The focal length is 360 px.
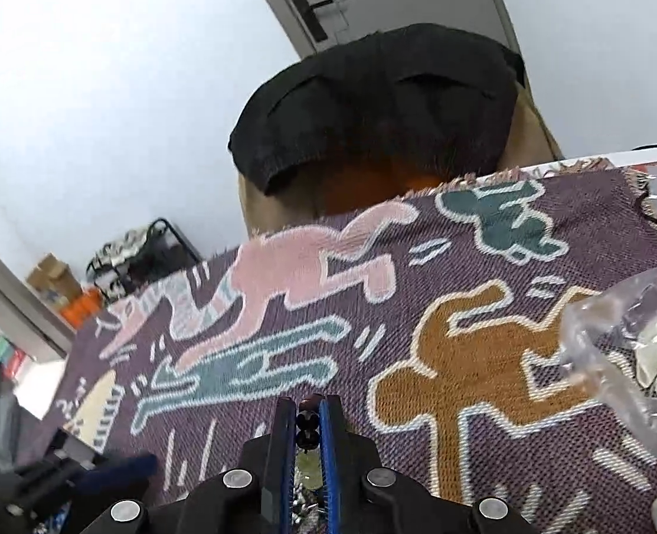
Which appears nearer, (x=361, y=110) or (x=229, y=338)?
(x=229, y=338)

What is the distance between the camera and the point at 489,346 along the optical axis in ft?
0.72

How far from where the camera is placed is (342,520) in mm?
62

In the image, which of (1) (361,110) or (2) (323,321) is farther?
(1) (361,110)

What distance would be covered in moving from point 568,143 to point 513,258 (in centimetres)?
127.0

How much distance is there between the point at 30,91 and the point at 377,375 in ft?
7.36

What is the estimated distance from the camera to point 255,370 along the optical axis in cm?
29.6

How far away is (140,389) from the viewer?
347mm

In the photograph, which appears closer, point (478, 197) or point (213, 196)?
point (478, 197)

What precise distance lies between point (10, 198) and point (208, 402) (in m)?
2.57

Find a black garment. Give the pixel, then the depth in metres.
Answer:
[376,105], 0.518 metres

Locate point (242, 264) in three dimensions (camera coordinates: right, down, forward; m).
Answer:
(-0.095, -0.004, 0.401)

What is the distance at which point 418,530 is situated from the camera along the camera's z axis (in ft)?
0.18

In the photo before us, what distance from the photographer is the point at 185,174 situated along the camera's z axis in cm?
170.9

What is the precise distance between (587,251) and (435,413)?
0.587 ft

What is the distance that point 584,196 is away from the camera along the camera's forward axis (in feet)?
0.88

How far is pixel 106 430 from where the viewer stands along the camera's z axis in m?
0.32

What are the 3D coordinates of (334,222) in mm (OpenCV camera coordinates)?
(6, -45, 371)
